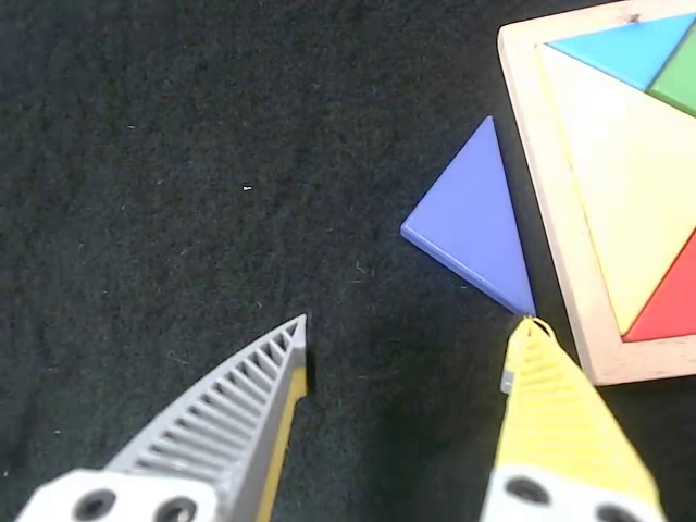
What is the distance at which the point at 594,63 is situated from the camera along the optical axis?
15.9 cm

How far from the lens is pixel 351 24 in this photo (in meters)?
0.18

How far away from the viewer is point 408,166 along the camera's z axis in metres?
0.16

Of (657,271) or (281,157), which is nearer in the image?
(657,271)

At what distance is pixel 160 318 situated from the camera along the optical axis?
162 mm

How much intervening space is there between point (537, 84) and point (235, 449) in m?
0.14

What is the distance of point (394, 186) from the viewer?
6.40 inches

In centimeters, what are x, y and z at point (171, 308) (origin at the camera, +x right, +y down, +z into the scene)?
(-5.4, 1.8, 16.3)

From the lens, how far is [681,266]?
0.14 meters

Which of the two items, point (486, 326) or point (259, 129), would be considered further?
point (259, 129)

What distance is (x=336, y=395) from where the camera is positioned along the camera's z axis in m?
0.15

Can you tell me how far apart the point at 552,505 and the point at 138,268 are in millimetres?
142

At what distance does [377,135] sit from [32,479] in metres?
0.16

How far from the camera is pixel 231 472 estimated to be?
0.08m

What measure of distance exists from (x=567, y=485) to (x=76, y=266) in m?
0.16

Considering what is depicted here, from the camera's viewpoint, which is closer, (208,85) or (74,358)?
(74,358)

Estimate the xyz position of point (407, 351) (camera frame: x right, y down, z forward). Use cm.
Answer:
(2.1, 2.9, 14.7)
